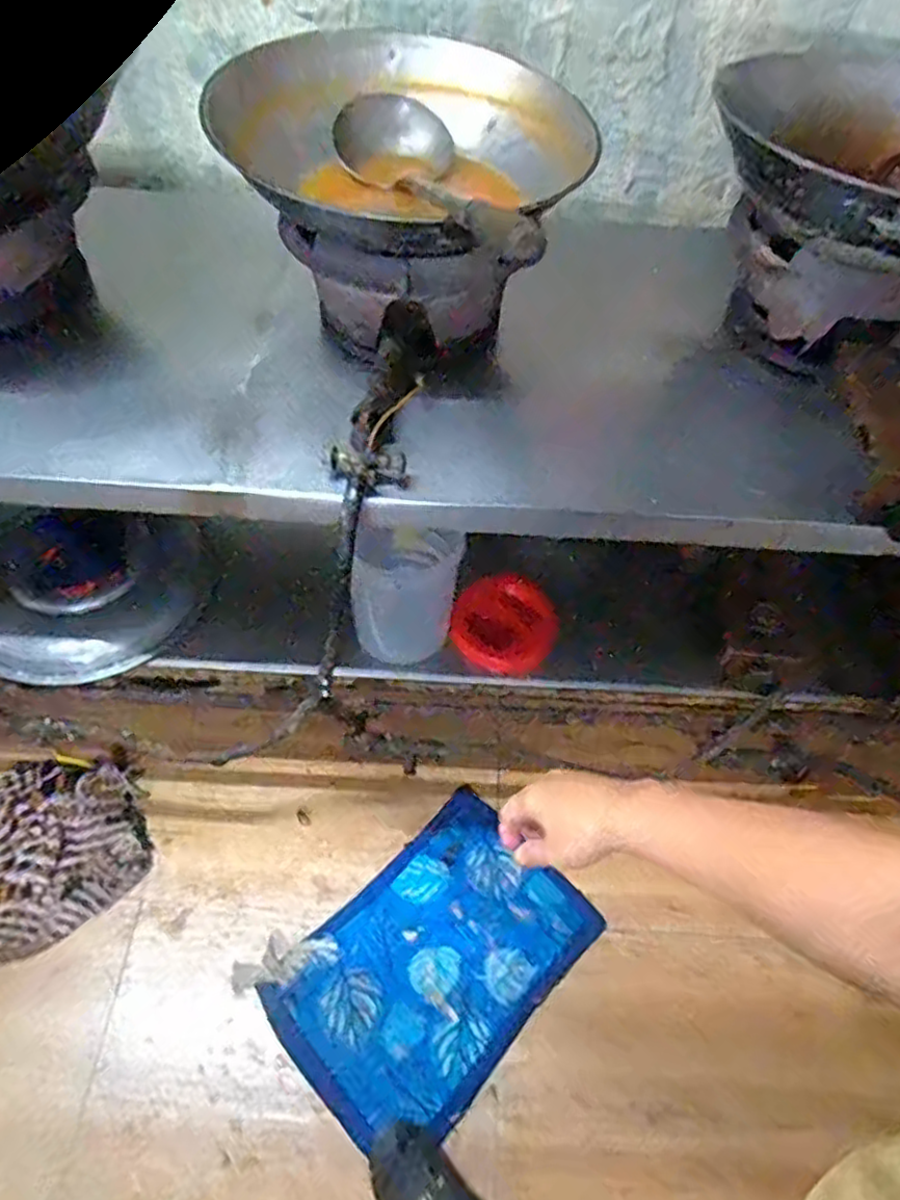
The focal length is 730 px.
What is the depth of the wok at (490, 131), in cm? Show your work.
Endpoints: (198, 108), (599, 162)
Real size ≈ 47.3 cm
Size in the image = √((599 - 198)² + (162 - 108)²) = 405 px
Distance = focal length · real size / size in the image = 730 · 47.3 / 405 = 85.3 cm
